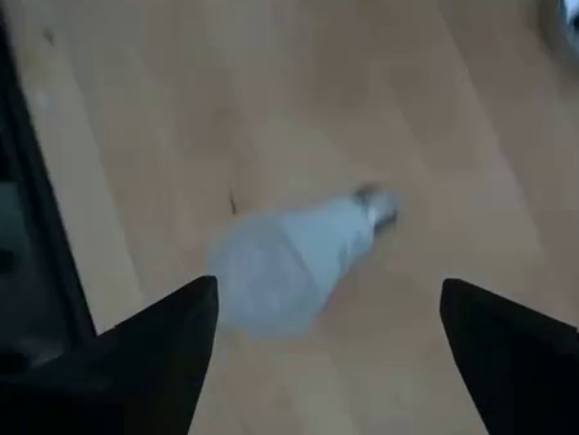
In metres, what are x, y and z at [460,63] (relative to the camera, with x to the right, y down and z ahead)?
(0.100, -0.090, 0.240)

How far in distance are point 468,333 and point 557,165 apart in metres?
0.186

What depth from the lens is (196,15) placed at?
0.823 feet

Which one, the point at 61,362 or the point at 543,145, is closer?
the point at 61,362

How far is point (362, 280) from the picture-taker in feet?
0.755

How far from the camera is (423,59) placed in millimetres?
241

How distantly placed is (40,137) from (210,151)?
4.17 inches

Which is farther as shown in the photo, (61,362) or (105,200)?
(105,200)

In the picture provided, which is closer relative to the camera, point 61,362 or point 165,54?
point 61,362

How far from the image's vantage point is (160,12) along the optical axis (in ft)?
0.828

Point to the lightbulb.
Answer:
(294, 261)

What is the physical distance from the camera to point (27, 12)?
0.843ft

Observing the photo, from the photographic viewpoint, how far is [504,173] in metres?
0.232

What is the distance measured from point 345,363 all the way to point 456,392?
61 millimetres

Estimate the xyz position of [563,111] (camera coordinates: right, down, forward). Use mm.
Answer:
(156, -60, 234)

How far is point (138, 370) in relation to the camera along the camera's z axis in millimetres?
62

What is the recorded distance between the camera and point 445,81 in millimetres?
239

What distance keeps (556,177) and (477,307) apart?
0.604 feet
